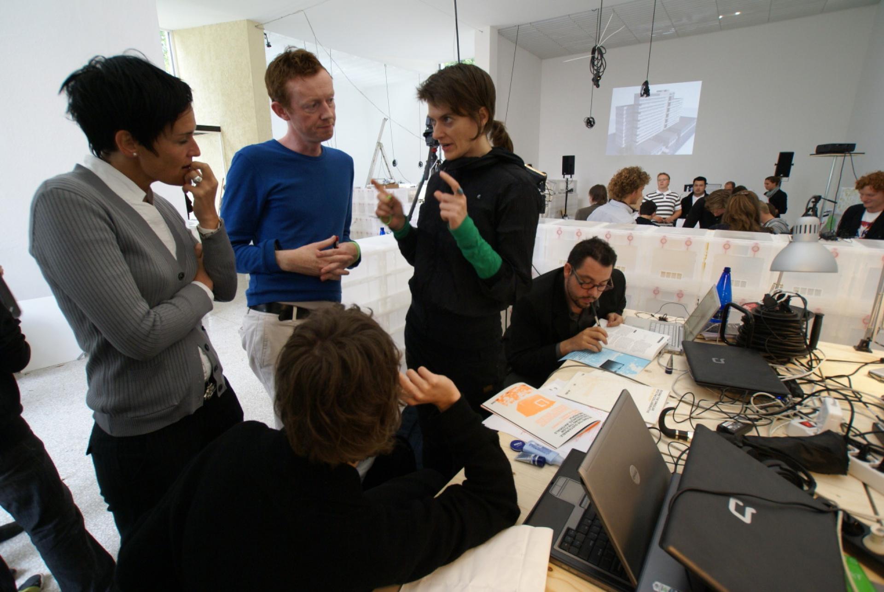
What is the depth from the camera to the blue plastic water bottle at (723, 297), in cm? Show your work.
Edges: (725, 267), (719, 322)
Physical span across the line of sight ≈ 26.5 cm
Span in the image = √((725 - 719)² + (322 - 267)²) = 55 px
Focal length ≈ 430 px
Depth = focal length · physical span / span in the image = 430 · 26.5 / 55 = 207.2 cm
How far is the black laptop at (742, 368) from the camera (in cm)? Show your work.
Edges: (682, 342), (788, 392)
Physical span across the line of sight ≈ 38.6 cm
Span in the image = √((788 - 682)² + (392 - 342)²) = 117 px
Depth = focal length · physical span / span in the image = 430 · 38.6 / 117 = 141.9 cm
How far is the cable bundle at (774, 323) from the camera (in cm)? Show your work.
Edges: (736, 336), (808, 336)
Physical span across the line of sight ≈ 25.7 cm
Span in the image = 808 - 736 = 72 px
Depth = focal length · physical span / span in the image = 430 · 25.7 / 72 = 153.5 cm
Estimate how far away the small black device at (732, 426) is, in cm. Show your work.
Edges: (718, 424), (750, 430)
Physical span across the line of sight ≈ 8.7 cm
Span in the image = √((750 - 718)² + (430 - 424)²) = 33 px
Depth = focal length · physical span / span in the image = 430 · 8.7 / 33 = 113.4 cm
